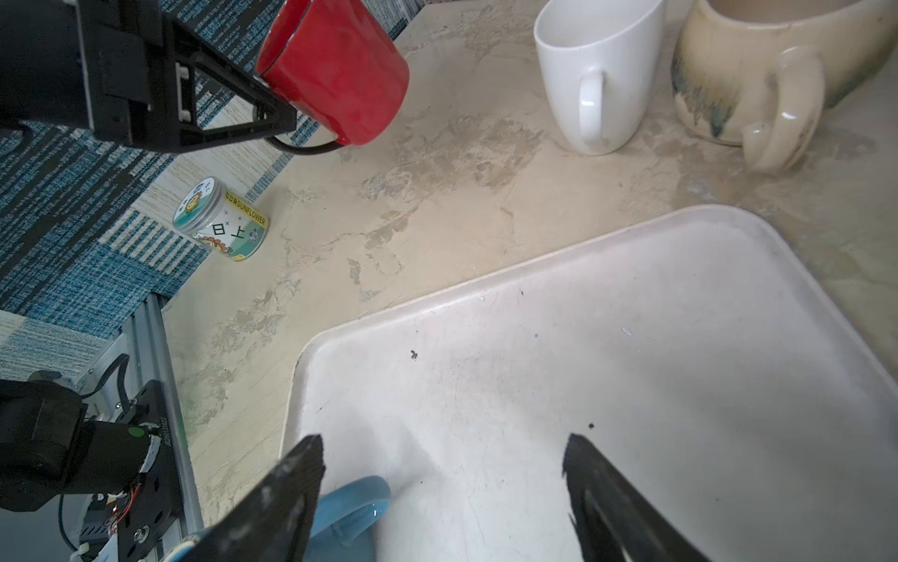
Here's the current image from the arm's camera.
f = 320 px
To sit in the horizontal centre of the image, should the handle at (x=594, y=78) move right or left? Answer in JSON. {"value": "left"}
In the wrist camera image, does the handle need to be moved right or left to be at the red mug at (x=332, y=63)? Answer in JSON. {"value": "left"}
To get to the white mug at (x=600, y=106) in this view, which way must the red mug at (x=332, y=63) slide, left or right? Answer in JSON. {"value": "right"}
